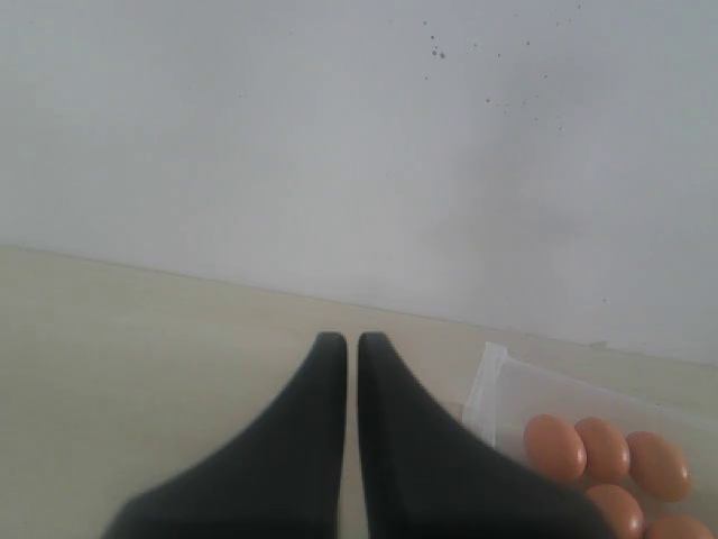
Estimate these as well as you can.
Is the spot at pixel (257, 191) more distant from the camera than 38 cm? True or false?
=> True.
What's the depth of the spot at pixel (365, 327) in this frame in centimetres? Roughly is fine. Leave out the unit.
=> 62
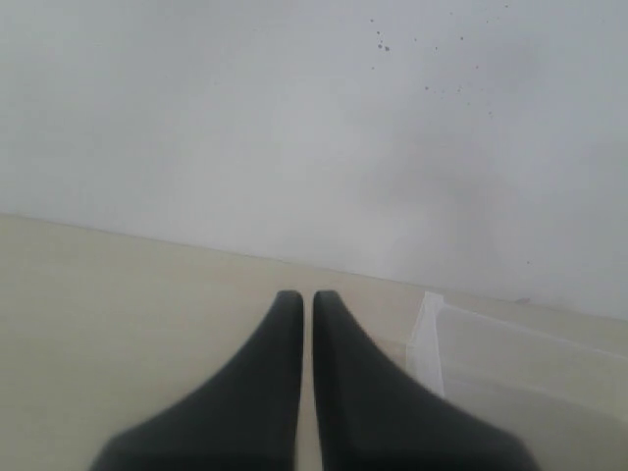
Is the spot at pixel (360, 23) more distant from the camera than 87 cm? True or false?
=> False.
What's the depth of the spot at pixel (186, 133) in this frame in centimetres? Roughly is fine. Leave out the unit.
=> 62
